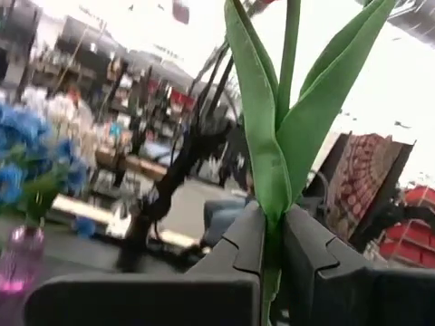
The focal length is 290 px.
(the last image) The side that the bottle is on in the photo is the left.
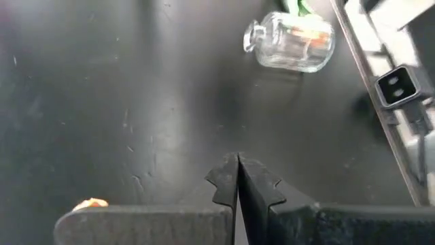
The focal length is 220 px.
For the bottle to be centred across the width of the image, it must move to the left.
